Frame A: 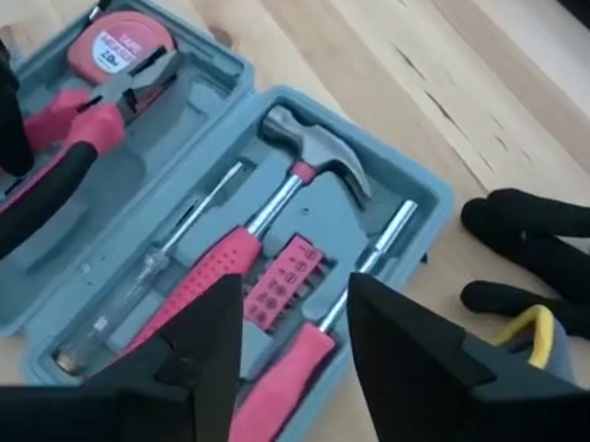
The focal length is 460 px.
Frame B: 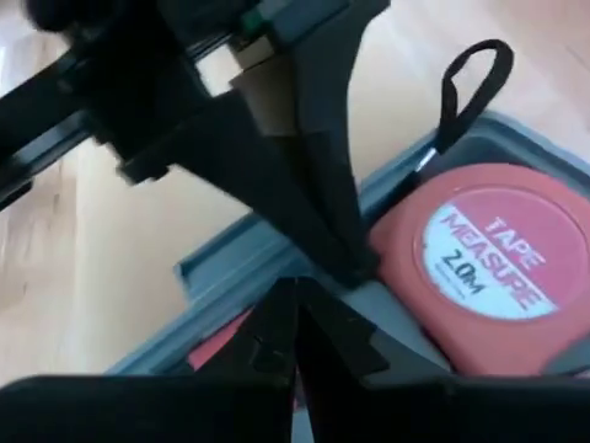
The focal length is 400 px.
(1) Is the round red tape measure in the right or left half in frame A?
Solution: left
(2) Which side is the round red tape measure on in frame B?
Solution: right
